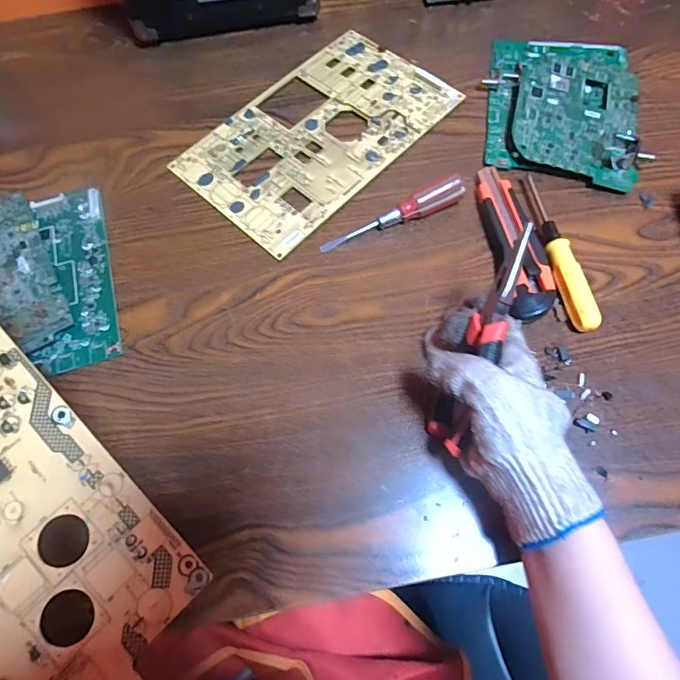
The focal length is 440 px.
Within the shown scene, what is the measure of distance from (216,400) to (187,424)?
0.093ft

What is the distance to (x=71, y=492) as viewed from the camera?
0.736 ft

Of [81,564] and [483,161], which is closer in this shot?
[81,564]

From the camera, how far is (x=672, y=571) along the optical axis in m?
1.043

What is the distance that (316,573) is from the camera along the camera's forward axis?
12.15 inches

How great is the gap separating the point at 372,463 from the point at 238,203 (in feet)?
0.884

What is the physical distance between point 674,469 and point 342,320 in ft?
0.897

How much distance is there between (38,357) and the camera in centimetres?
37.0

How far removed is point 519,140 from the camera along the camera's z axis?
42.3cm

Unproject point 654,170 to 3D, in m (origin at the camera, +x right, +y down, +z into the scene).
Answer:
(0.301, -0.162, 0.424)

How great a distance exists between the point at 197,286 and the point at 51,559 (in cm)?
24.1

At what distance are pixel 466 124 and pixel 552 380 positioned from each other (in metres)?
0.276

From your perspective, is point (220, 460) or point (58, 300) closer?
point (220, 460)

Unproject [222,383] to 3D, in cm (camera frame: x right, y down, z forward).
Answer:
(-9.6, 3.5, 36.3)

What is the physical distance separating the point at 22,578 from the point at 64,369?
0.658 ft

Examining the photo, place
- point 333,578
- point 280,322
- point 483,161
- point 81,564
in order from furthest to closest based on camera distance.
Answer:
1. point 483,161
2. point 280,322
3. point 333,578
4. point 81,564

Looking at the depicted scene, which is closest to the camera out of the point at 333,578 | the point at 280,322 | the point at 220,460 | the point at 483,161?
the point at 333,578

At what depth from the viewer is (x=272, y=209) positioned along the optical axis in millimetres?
419

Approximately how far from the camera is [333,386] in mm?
360

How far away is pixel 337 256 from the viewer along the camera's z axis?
40.4 cm

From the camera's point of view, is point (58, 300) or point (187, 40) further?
point (187, 40)

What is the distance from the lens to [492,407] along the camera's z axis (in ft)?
0.854

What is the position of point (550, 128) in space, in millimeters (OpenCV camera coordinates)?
(204, -205, 430)
